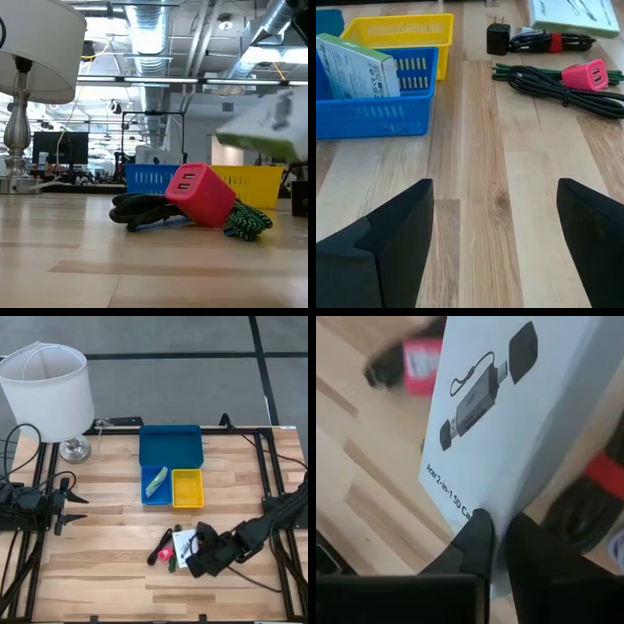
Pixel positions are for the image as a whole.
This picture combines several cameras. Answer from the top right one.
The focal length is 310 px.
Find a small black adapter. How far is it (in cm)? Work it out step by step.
Pixel: (499, 38)
Opposite edges: (496, 55), (499, 21)
Apparent span = √((499 − 496)² + (55 − 21)²) = 34 px
True span ≈ 4.9 cm
Distance = focal length × true span ÷ apparent span = 310 × 4.9 ÷ 34 = 44.7 cm
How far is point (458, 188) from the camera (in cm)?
28.6
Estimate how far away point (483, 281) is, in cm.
22.2
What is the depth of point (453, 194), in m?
0.28
